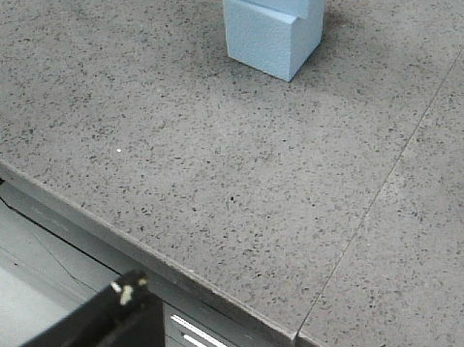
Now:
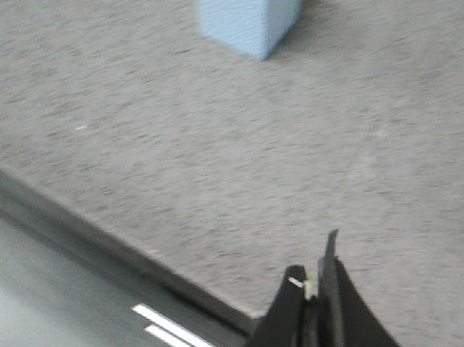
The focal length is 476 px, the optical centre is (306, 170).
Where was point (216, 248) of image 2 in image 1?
[251, 269]
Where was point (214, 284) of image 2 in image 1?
[250, 305]
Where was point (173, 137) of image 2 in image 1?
[206, 159]
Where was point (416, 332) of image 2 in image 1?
out of view
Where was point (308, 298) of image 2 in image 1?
on the gripper
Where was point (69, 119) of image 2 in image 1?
[106, 143]
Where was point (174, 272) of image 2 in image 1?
[211, 293]
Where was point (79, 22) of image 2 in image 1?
[113, 48]
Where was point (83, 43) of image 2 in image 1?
[117, 68]
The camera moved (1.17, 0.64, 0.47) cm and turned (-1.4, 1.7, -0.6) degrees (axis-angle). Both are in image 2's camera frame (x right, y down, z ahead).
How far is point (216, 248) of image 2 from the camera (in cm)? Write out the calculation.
Match in image 1: (251, 269)
Lens distortion: small
Without the rotation = (251, 269) rotated by (1.4, -1.7, 0.6) degrees = (236, 257)
Disparity in x = 236 - 216 = 20 px
Pixels from centre = 236 - 306 = -70 px
Depth = (focal length · move right - pixels from centre · move ahead) / disparity = (476 · 1.17 - (-70) · 0.47) / 20 = (556.92 - (-32.9)) / 20 = 589.82 / 20 = 29.5 cm
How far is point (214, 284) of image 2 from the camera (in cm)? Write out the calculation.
Match in image 1: (250, 305)
Lens distortion: small
Without the rotation = (250, 305) rotated by (1.4, -1.7, 0.6) degrees = (235, 292)
Disparity in x = 235 - 214 = 21 px
Pixels from centre = 235 - 306 = -71 px
Depth = (focal length · move right - pixels from centre · move ahead) / disparity = (476 · 1.17 - (-71) · 0.47) / 21 = (556.92 - (-33.37)) / 21 = 590.29 / 21 = 28.1 cm
